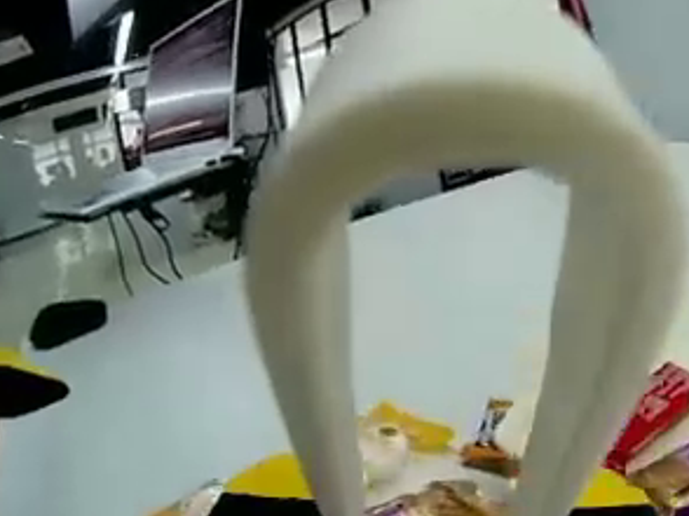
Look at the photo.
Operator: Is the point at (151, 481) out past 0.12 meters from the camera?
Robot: yes
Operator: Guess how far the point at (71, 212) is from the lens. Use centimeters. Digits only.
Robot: 58.2
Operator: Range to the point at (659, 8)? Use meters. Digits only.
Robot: 1.960
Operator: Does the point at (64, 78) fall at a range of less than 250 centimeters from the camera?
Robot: no
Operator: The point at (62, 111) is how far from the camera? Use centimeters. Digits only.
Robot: 500.1
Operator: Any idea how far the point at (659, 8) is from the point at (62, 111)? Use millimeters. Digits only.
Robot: 5881
